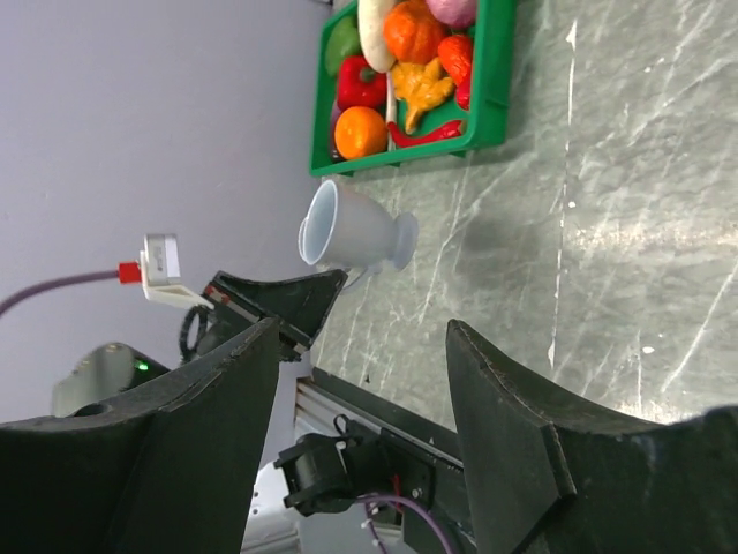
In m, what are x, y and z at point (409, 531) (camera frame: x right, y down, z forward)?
(0.042, 0.329, 0.577)

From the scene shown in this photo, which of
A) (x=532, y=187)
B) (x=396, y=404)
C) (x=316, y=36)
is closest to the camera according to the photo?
(x=532, y=187)

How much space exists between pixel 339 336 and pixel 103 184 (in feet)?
1.415

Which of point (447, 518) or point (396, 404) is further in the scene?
point (396, 404)

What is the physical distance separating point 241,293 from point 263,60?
0.595 meters

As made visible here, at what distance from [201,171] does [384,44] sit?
37.1 cm

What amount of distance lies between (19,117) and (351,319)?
54.8 centimetres

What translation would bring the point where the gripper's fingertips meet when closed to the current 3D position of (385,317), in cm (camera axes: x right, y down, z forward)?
(1.7, 4.4, 50.3)

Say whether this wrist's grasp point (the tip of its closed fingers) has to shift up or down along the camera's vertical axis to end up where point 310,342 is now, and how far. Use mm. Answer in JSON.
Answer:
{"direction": "down", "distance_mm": 40}

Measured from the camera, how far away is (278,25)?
820 mm

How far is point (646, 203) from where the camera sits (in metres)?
0.363

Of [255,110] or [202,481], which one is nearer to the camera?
[202,481]

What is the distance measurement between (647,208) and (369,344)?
42.4 cm

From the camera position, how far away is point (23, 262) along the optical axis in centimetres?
62.8

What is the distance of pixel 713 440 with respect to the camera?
3.4 cm

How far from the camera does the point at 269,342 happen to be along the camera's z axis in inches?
5.20

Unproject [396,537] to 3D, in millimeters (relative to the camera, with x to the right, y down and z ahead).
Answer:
(25, 350, 600)

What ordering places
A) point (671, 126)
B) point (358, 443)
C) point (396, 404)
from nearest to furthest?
point (671, 126)
point (396, 404)
point (358, 443)

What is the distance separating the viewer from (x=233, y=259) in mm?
788

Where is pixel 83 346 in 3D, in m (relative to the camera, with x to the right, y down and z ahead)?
(-0.437, 0.107, 0.668)

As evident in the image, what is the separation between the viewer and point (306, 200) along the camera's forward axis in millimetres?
859

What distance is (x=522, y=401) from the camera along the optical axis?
81 millimetres

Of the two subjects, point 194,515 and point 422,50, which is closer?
point 194,515

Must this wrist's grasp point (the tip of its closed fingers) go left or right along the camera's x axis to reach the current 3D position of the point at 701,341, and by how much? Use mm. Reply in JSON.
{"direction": "right", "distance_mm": 241}

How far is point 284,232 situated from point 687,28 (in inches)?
25.62

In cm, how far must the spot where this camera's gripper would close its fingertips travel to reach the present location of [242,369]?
4.9

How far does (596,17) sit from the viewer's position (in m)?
0.405
